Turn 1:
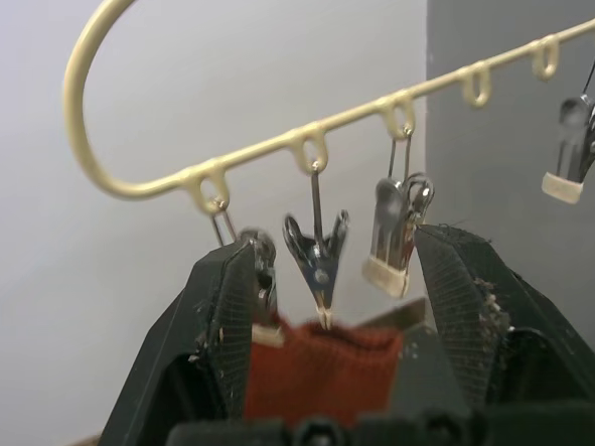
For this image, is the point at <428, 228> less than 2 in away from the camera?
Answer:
no
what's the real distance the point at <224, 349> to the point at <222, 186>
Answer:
approximately 4.1 in
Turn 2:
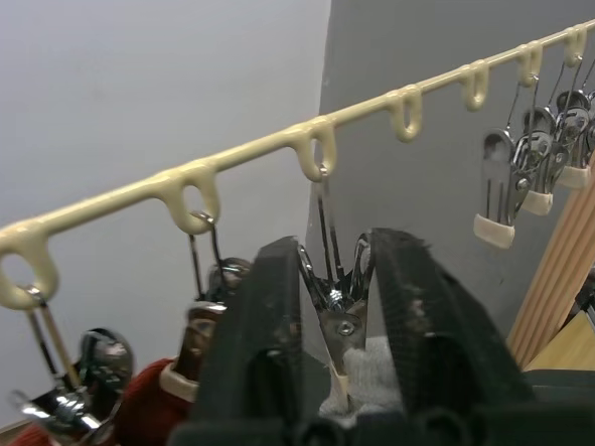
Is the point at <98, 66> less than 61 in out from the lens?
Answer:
yes
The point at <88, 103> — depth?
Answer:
approximately 27.9 in
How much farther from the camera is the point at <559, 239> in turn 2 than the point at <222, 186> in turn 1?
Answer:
8.5 in
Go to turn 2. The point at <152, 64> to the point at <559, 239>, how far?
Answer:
approximately 27.7 in
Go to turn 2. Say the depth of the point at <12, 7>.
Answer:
approximately 23.6 in
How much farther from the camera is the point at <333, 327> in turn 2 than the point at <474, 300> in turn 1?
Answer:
1.4 in
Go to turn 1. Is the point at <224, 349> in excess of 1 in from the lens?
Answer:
yes
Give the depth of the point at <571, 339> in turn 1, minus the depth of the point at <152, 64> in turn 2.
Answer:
-26.5 in
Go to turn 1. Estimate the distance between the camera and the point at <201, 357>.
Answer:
approximately 2.6 in
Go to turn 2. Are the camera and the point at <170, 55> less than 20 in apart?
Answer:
no
